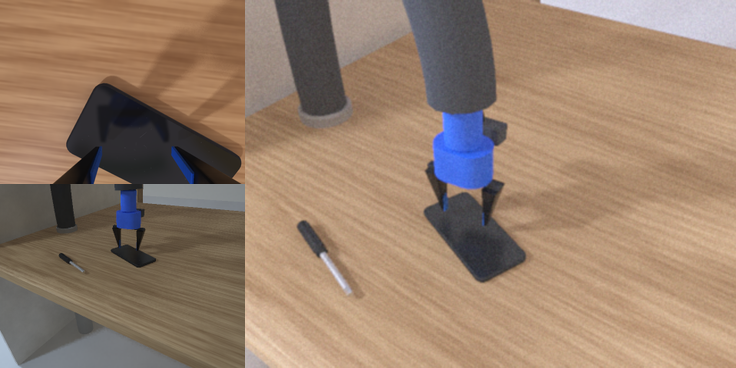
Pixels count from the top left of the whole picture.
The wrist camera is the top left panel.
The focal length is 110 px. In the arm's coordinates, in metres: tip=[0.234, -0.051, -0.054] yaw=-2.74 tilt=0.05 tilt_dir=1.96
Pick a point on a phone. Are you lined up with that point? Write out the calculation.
Phone: at (141, 140)
Going straight down, the gripper lands at: (135, 144)
Error right in the image ≈ 0.005 m
Error up in the image ≈ 0.004 m
Image right, in the arm's axes = (cos(yaw), sin(yaw)) = (cos(-2.74), sin(-2.74)) = (-0.920, -0.391)
Image up, in the arm's axes = (-sin(yaw), cos(yaw)) = (0.391, -0.920)
Move = error right · image right + error up · image up = 0.005 · (-0.920, -0.391) + 0.004 · (0.391, -0.920) = (-0.003, -0.006) m
New position = tip + move = (0.234, -0.051) + (-0.003, -0.006) = (0.231, -0.057) m
Distance to move = √((-0.003)² + (-0.006)²) = 0.007 m
Lined up (within 0.02 m)? 0.007 < 0.02, so yes
